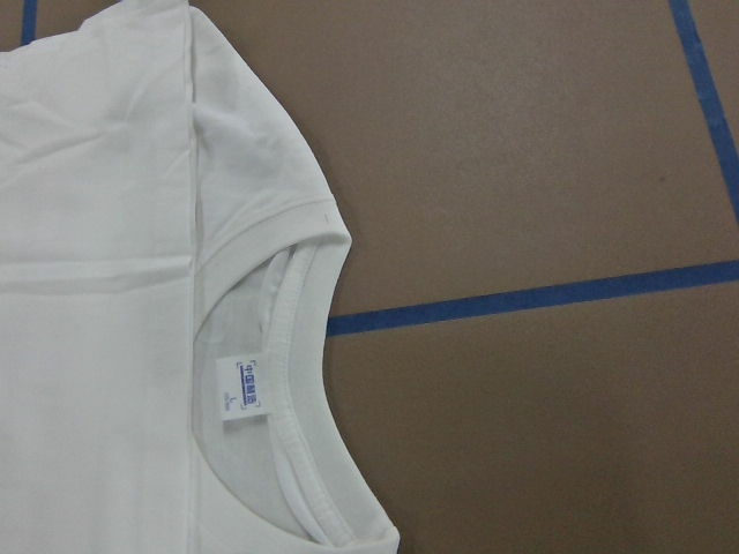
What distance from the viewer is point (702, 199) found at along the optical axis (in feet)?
0.868

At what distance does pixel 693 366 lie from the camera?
0.245 meters

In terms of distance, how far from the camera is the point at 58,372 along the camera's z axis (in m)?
0.284

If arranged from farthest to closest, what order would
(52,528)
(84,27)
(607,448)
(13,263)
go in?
1. (84,27)
2. (13,263)
3. (52,528)
4. (607,448)

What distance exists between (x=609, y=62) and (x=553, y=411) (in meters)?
0.189

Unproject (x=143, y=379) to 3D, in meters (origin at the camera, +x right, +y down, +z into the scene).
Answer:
(-0.117, 0.054, 0.276)

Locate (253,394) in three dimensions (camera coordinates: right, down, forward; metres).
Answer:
(-0.059, 0.060, 0.267)

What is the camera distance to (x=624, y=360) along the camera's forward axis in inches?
9.85

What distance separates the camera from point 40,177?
32.2 centimetres

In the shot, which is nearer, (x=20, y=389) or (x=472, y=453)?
(x=472, y=453)

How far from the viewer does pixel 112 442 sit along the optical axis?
26.9cm

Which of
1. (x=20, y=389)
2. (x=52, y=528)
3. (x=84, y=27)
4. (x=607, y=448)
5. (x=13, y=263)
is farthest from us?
(x=84, y=27)

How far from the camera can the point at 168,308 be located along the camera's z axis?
28.6cm

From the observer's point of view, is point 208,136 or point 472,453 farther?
point 208,136

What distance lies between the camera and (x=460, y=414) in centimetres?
25.4

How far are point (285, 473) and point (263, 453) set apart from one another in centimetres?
1.5

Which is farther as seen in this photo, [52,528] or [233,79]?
[233,79]

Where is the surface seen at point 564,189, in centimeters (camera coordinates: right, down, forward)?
(10.0, -4.4, 27.5)

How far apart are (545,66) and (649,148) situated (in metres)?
0.072

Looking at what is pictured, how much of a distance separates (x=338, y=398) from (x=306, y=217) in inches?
3.82

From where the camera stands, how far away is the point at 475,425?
252 mm

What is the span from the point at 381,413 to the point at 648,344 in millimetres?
130

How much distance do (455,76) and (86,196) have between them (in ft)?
0.738
